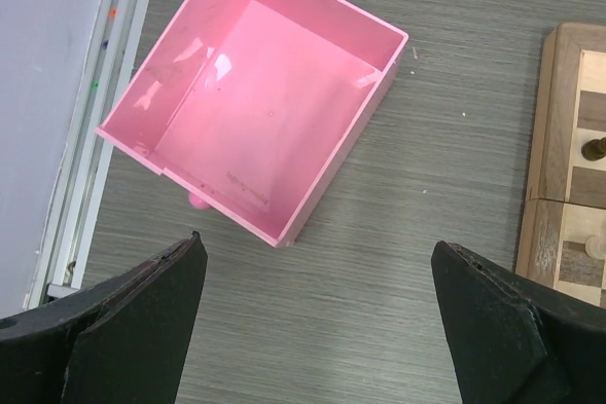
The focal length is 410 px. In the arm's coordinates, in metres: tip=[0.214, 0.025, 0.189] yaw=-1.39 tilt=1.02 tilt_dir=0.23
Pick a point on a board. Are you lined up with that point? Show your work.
Board: pixel (598, 68)
Where the gripper would land if it went straight down: (338, 254)
Gap right in the image: about 0.200 m
Gap up in the image: about 0.140 m
Image right, in the arm's axes = (cos(yaw), sin(yaw)) = (cos(-1.39), sin(-1.39)) = (0.180, -0.984)
Image up, in the arm's axes = (-sin(yaw), cos(yaw)) = (0.984, 0.180)
Move = gap right * image right + gap up * image up = 0.200 * (0.180, -0.984) + 0.140 * (0.984, 0.180) = (0.174, -0.172) m
Target = tip + move = (0.214, 0.025) + (0.174, -0.172) = (0.388, -0.147) m
Length of the move = sqrt(0.174^2 + (-0.172)^2) = 0.245 m
Lined up (within 0.02 m)? 0.245 >= 0.02, so no
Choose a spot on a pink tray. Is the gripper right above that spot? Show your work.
Pink tray: pixel (265, 76)
Where the gripper would land if it went straight down: (338, 254)
Gap right in the image: about -0.061 m
Gap up in the image: about 0.149 m
Image right, in the arm's axes = (cos(yaw), sin(yaw)) = (cos(-1.39), sin(-1.39)) = (0.180, -0.984)
Image up, in the arm's axes = (-sin(yaw), cos(yaw)) = (0.984, 0.180)
Move = gap right * image right + gap up * image up = -0.061 * (0.180, -0.984) + 0.149 * (0.984, 0.180) = (0.136, 0.087) m
Target = tip + move = (0.214, 0.025) + (0.136, 0.087) = (0.350, 0.112) m
Length of the move = sqrt(0.136^2 + 0.087^2) = 0.161 m
Lined up (within 0.02 m)? 0.161 >= 0.02, so no
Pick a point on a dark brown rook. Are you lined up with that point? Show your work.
Dark brown rook: pixel (595, 148)
Where the gripper would land if it went straight down: (338, 254)
Gap right in the image: about 0.187 m
Gap up in the image: about 0.076 m
Image right, in the arm's axes = (cos(yaw), sin(yaw)) = (cos(-1.39), sin(-1.39)) = (0.180, -0.984)
Image up, in the arm's axes = (-sin(yaw), cos(yaw)) = (0.984, 0.180)
Move = gap right * image right + gap up * image up = 0.187 * (0.180, -0.984) + 0.076 * (0.984, 0.180) = (0.108, -0.170) m
Target = tip + move = (0.214, 0.025) + (0.108, -0.170) = (0.322, -0.145) m
Length of the move = sqrt(0.108^2 + (-0.170)^2) = 0.201 m
Lined up (within 0.02 m)? 0.201 >= 0.02, so no
